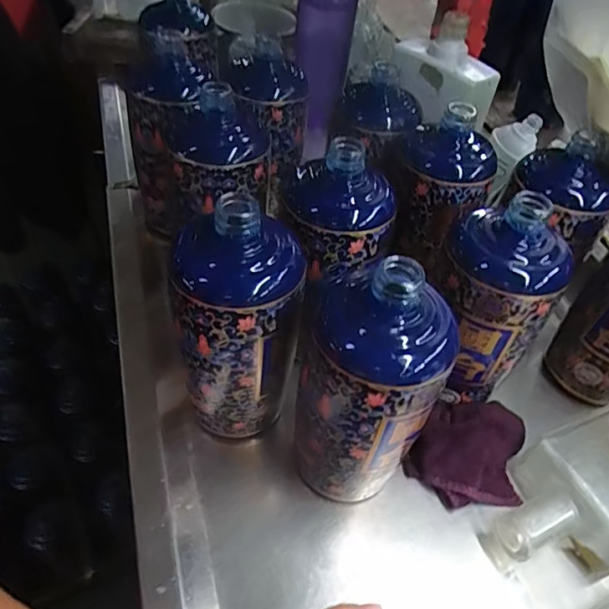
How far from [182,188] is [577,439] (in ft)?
1.143

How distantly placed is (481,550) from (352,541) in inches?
3.54

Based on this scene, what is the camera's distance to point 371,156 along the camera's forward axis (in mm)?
452

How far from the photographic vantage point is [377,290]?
263 millimetres

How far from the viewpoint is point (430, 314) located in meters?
0.267

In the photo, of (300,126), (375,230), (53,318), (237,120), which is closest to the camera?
(375,230)

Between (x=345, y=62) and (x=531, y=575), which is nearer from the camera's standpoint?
(x=531, y=575)

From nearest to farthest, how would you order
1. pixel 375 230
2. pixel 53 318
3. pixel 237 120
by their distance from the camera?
pixel 375 230 < pixel 237 120 < pixel 53 318

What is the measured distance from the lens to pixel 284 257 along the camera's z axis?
0.302 metres

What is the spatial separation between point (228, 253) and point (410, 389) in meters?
0.124

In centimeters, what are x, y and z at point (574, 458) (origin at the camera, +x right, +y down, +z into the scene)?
(18.9, 10.8, 36.0)

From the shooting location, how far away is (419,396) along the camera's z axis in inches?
10.46

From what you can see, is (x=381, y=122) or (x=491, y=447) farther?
(x=381, y=122)

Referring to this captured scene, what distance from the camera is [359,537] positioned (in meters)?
0.352

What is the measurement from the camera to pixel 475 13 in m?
0.534

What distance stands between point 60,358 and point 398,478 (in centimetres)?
78.4

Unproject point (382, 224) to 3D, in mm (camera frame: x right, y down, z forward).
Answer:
(53, -55, 351)

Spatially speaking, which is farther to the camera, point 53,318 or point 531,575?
point 53,318

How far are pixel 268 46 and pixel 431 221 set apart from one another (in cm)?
23.6

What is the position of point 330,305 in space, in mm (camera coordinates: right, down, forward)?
(15, 1, 289)

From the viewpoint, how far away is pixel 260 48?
474mm

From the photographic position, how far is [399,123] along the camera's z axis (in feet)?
1.483

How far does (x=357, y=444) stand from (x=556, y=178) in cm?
26.8
